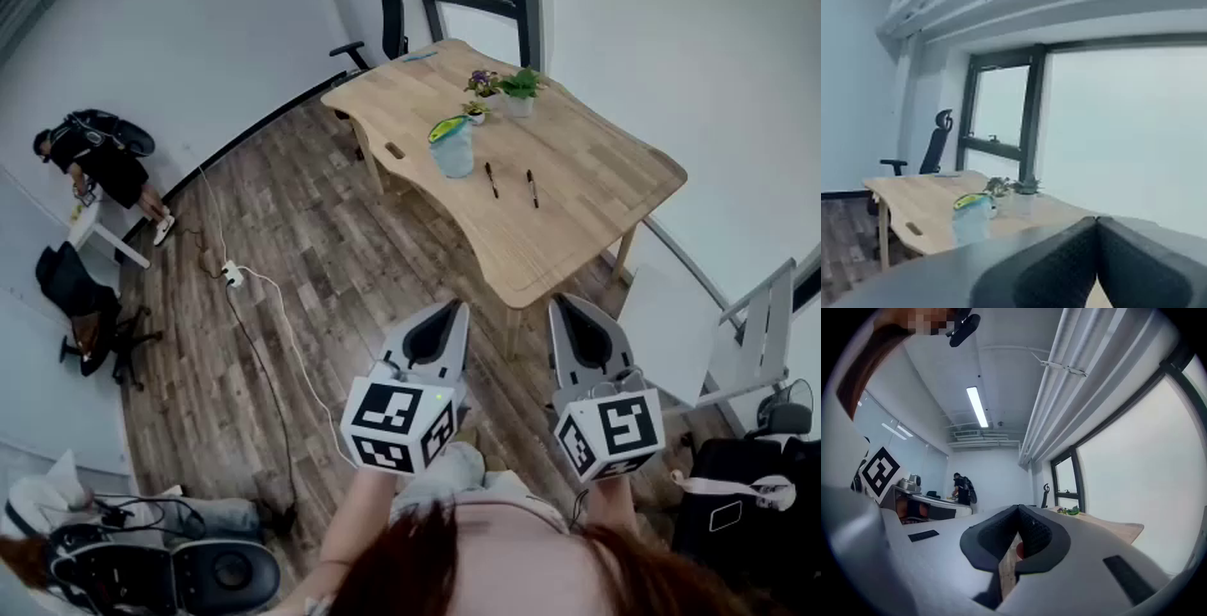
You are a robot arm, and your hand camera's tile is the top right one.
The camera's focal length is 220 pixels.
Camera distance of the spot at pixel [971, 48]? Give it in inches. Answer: 80.6
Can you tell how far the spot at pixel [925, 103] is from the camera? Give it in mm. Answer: 2419
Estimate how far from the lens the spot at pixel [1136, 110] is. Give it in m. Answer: 1.181
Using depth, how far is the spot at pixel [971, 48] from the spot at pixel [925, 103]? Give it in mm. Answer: 803
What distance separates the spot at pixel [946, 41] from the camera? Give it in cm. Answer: 217.0
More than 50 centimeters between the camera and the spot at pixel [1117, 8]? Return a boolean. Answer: True
